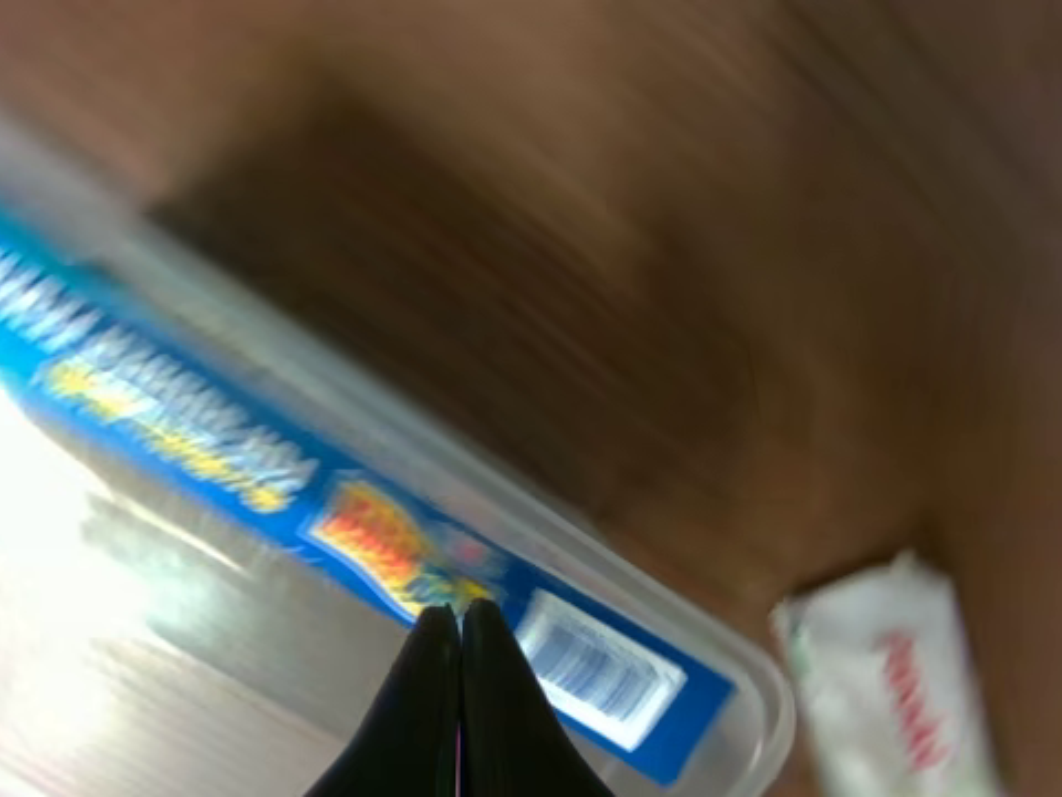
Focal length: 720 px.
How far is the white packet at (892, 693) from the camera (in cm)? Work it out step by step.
Real size ~ 5.5 cm
Edges: (806, 721), (970, 669)
Size in pixels = sqrt((970 - 806)**2 + (721 - 669)**2) = 172 px
Distance from the camera = focal length * real size / size in pixels = 720 * 5.5 / 172 = 23.0 cm
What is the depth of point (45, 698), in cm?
23.2
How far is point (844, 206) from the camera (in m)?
0.232
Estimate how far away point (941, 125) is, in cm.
23.1
